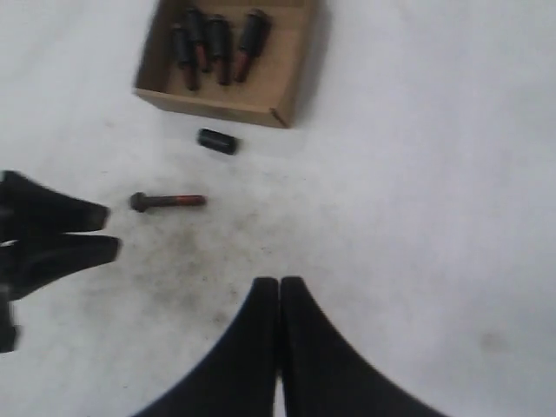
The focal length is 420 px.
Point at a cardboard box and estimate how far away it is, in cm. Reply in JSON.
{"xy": [209, 104], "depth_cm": 38.8}
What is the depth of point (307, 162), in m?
0.384
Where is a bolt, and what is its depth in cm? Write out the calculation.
Position in the image: (169, 202)
Endpoints: (129, 202), (207, 202)
Size in the image = 207 - 129 = 78 px
Actual size ≈ 7.9 cm
Depth = focal length · actual size / size in the image = 420 · 7.9 / 78 = 42.5 cm
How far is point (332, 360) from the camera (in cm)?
7.6
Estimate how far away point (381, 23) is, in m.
0.397
